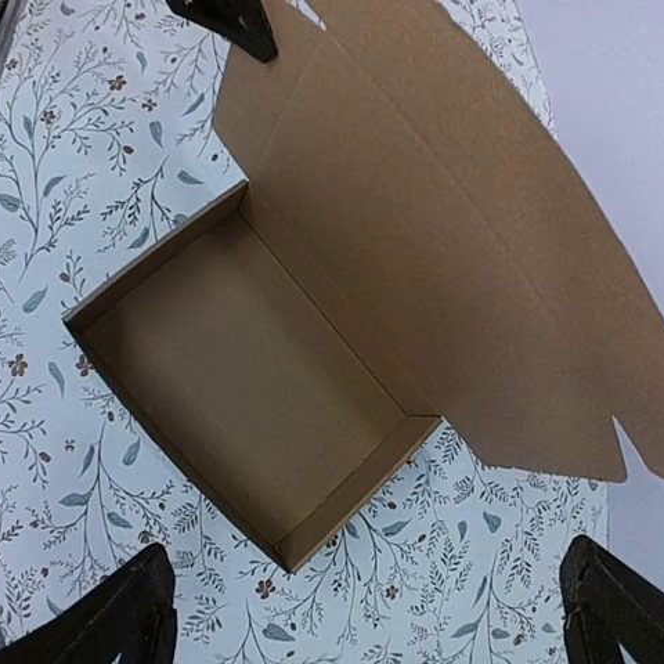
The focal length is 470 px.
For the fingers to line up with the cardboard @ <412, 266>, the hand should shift 2.9 centimeters to the right.
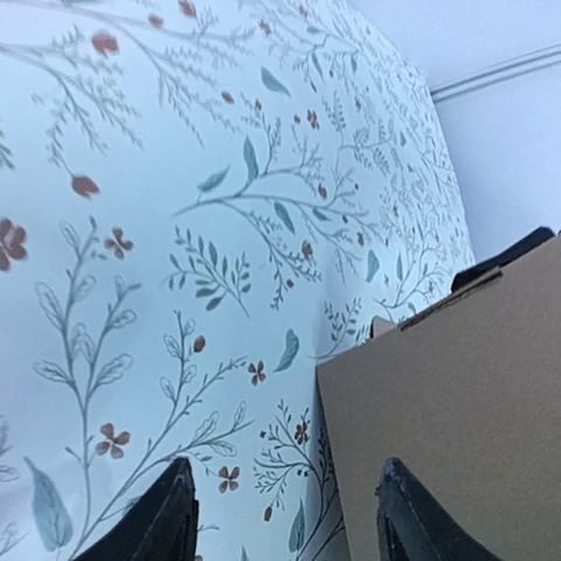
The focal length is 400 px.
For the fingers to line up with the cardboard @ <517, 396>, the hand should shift 10.4 centimeters to the right.
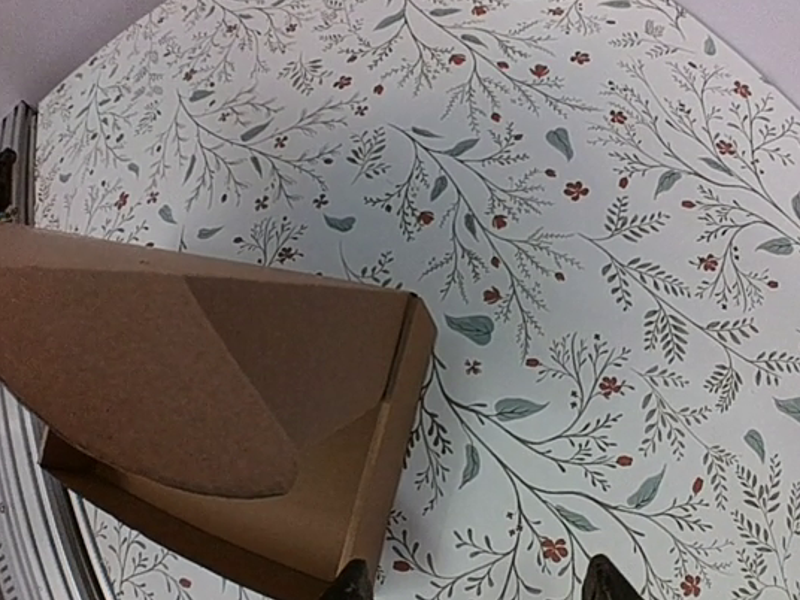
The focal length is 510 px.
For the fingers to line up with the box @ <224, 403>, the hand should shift 4.3 centimeters to the left.
